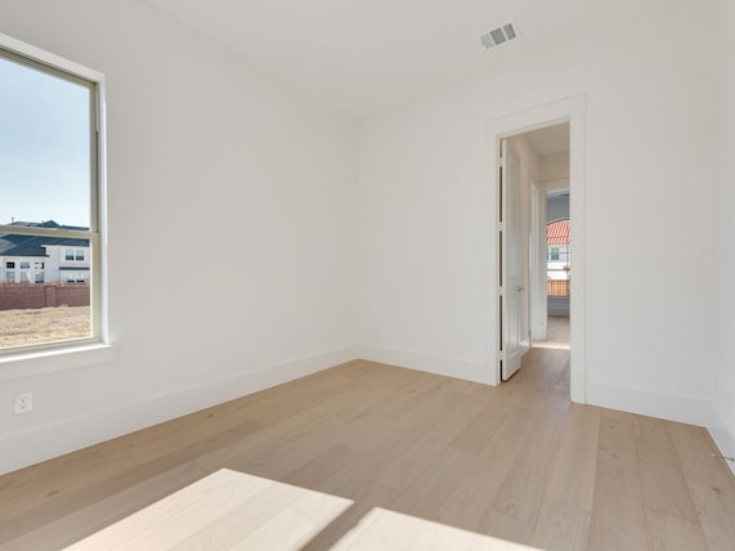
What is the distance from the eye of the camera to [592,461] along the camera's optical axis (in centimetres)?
205

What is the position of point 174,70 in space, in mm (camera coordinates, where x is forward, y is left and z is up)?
(2728, 1524, 1624)

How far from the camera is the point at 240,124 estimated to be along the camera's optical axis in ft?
10.4

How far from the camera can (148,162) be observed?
8.44ft

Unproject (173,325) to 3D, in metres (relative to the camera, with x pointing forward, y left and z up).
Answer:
(2.72, 1.53, -0.39)

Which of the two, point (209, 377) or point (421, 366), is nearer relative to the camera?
point (209, 377)

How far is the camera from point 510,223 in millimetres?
3653

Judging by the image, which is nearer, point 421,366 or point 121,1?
point 121,1

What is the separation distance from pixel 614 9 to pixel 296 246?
334 cm

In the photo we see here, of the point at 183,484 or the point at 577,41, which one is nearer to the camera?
the point at 183,484

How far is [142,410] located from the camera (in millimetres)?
2512

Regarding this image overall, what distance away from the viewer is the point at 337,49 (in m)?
3.09

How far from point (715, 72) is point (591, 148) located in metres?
0.83

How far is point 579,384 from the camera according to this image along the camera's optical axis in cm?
293

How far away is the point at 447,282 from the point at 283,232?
1.85 m

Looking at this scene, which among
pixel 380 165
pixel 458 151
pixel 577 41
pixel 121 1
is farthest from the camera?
pixel 380 165

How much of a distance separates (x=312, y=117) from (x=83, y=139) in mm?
2205

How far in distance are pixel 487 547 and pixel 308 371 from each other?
8.70ft

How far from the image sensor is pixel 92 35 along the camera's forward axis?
7.55 ft

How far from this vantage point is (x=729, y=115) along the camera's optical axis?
2134mm

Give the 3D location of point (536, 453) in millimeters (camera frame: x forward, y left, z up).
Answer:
(2146, -1065, -1123)

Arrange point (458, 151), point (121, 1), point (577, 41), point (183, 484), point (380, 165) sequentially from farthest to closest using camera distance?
1. point (380, 165)
2. point (458, 151)
3. point (577, 41)
4. point (121, 1)
5. point (183, 484)

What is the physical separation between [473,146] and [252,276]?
2611 millimetres
